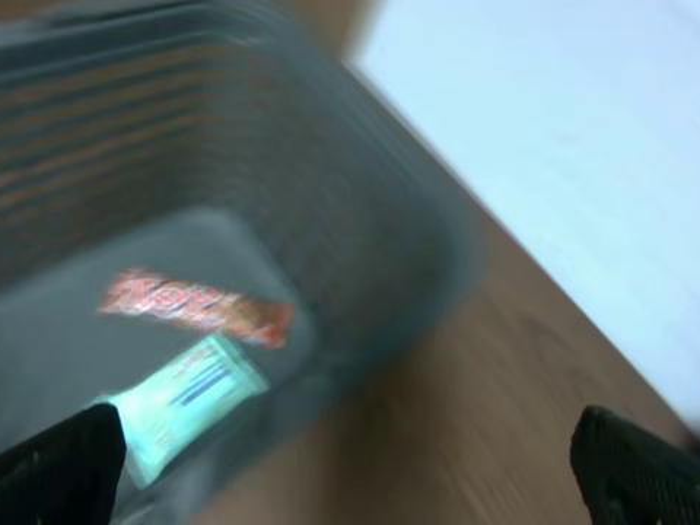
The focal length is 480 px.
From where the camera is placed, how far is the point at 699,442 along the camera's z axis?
2.146 feet

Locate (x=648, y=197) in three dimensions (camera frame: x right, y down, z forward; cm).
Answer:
(36.1, -7.8, 57.3)

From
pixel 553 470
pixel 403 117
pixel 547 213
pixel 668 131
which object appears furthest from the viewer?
pixel 403 117

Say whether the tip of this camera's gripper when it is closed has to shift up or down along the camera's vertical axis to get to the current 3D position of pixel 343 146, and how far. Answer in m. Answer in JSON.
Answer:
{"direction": "up", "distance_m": 0.130}

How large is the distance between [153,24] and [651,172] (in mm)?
548

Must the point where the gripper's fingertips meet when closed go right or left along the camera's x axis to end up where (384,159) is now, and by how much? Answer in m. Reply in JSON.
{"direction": "right", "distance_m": 0.028}

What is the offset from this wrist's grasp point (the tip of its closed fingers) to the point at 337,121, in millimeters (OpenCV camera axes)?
(-8, -149, 292)

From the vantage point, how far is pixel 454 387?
22.70 inches

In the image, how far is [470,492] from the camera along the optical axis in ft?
1.705

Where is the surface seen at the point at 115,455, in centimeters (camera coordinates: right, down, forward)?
(-4.7, 3.9, 9.3)

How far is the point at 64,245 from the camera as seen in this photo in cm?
44.4

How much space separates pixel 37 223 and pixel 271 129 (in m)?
0.222

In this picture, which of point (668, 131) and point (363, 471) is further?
point (668, 131)

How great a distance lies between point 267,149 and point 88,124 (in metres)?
0.161

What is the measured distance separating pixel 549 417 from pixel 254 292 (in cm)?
40.0

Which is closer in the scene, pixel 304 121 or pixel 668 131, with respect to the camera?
pixel 304 121

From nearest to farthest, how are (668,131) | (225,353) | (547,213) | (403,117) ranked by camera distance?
(225,353) → (668,131) → (547,213) → (403,117)

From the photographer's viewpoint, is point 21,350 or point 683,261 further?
point 683,261

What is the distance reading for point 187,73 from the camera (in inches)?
15.37

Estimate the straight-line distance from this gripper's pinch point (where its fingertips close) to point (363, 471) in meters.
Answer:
0.441

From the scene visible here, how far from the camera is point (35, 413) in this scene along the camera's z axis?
400mm

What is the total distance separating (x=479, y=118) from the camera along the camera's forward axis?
0.691 meters

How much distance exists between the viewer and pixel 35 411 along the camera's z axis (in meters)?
0.400

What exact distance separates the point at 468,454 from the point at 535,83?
0.466 metres

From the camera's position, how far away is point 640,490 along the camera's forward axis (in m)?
0.074

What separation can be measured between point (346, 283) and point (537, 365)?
0.328m

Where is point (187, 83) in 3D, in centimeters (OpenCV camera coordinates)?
(-13.8, -15.1, 39.9)
